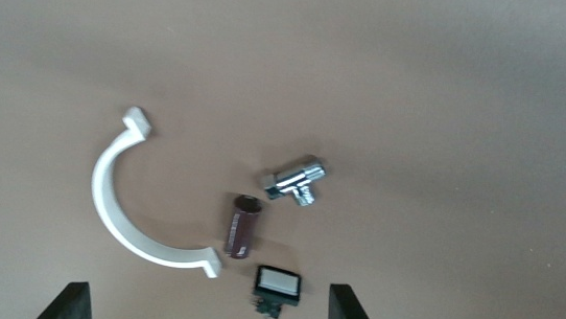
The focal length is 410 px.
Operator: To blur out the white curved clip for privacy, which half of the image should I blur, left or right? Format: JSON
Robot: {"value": "left"}
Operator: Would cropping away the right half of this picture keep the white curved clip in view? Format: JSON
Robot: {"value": "yes"}
